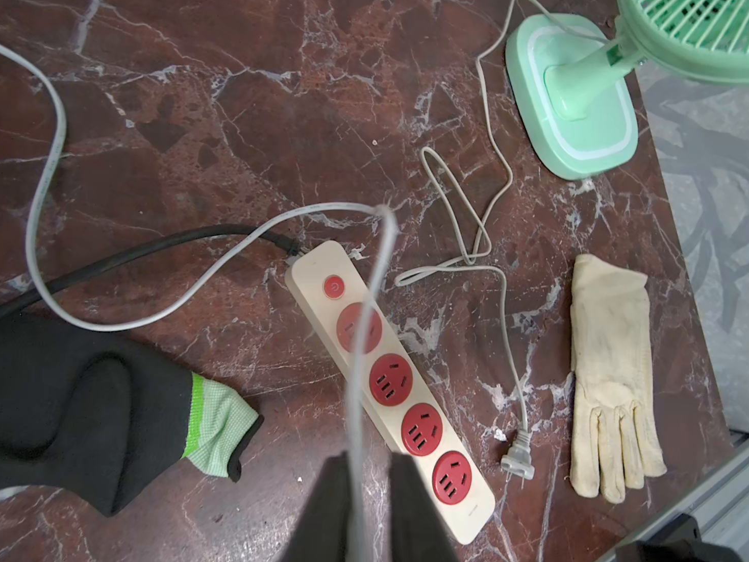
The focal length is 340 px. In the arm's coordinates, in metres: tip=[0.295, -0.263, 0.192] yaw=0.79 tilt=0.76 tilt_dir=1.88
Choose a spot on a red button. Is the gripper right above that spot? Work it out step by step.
Red button: at (334, 287)
Going straight down, the gripper lands at: (272, 395)
Offset right in the image: about 0.039 m
Offset up in the image: about 0.073 m
Image right, in the arm's axes = (cos(yaw), sin(yaw)) = (cos(0.79), sin(0.79)) = (0.704, 0.710)
Image up, in the arm's axes = (-sin(yaw), cos(yaw)) = (-0.710, 0.704)
Move = offset right * image right + offset up * image up = 0.039 * (0.704, 0.710) + 0.073 * (-0.710, 0.704) = (-0.024, 0.079) m
Target = tip + move = (0.295, -0.263) + (-0.024, 0.079) = (0.271, -0.184) m
Distance to move = sqrt((-0.024)^2 + 0.079^2) = 0.083 m
Lined up (within 0.02 m)? 0.083 >= 0.02, so no
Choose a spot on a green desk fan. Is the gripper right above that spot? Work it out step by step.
Green desk fan: at (725, 28)
Going straight down, the gripper lands at: (272, 395)
Offset right in the image: about 0.275 m
Offset up in the image: about 0.237 m
Image right, in the arm's axes = (cos(yaw), sin(yaw)) = (cos(0.79), sin(0.79)) = (0.704, 0.710)
Image up, in the arm's axes = (-sin(yaw), cos(yaw)) = (-0.710, 0.704)
Move = offset right * image right + offset up * image up = 0.275 * (0.704, 0.710) + 0.237 * (-0.710, 0.704) = (0.025, 0.362) m
Target = tip + move = (0.295, -0.263) + (0.025, 0.362) = (0.320, 0.099) m
Distance to move = sqrt(0.025^2 + 0.362^2) = 0.363 m
Lined up (within 0.02 m)? 0.363 >= 0.02, so no
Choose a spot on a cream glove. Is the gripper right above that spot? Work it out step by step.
Cream glove: at (613, 440)
Going straight down, the gripper lands at: (272, 395)
Offset right in the image: about 0.362 m
Offset up in the image: about -0.062 m
Image right, in the arm's axes = (cos(yaw), sin(yaw)) = (cos(0.79), sin(0.79)) = (0.704, 0.710)
Image up, in the arm's axes = (-sin(yaw), cos(yaw)) = (-0.710, 0.704)
Move = offset right * image right + offset up * image up = 0.362 * (0.704, 0.710) + (-0.062) * (-0.710, 0.704) = (0.299, 0.213) m
Target = tip + move = (0.295, -0.263) + (0.299, 0.213) = (0.594, -0.050) m
Distance to move = sqrt(0.299^2 + 0.213^2) = 0.367 m
Lined up (within 0.02 m)? 0.367 >= 0.02, so no
